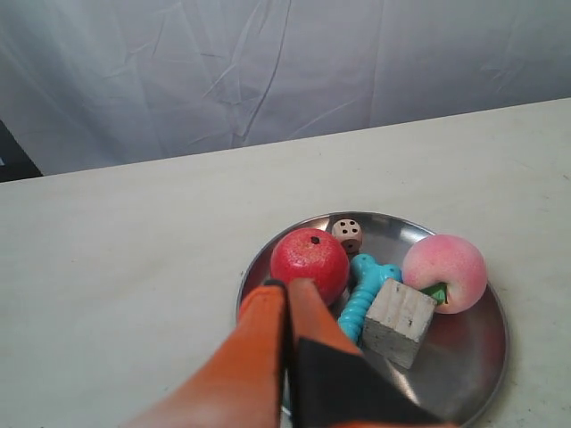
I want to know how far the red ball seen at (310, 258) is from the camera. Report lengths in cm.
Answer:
around 42.5 centimeters
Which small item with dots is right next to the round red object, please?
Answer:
The small die.
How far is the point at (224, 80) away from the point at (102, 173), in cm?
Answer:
around 27.0 centimeters
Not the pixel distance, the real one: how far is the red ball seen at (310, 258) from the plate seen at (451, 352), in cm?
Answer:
around 16.2 centimeters
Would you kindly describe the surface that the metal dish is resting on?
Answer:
It is resting on a plain, pale cream tabletop.
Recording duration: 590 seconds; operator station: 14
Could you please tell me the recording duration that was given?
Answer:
590 seconds.
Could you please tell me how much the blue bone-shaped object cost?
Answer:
Sorry, the photo can't show its price.
